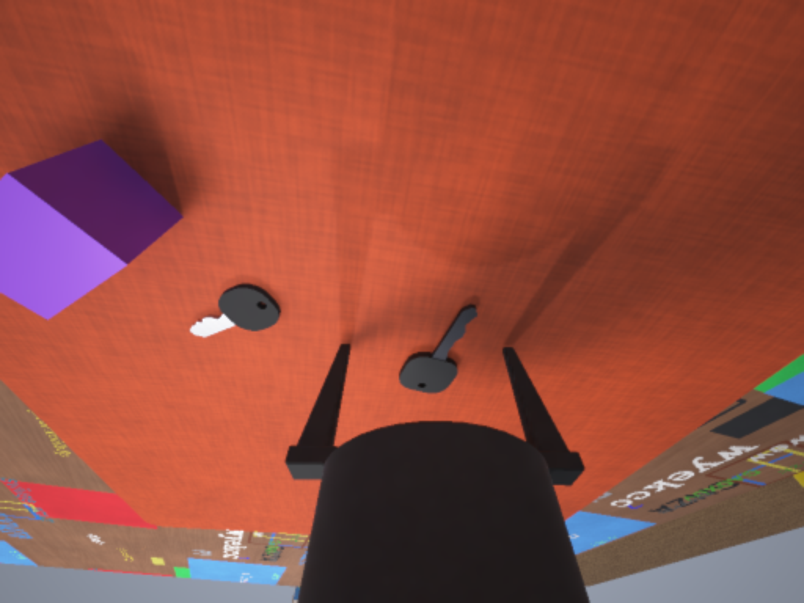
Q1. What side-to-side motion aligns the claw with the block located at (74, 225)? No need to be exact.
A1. left by 9 cm

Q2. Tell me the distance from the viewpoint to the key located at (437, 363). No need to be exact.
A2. 15 cm

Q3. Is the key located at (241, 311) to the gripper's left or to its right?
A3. left

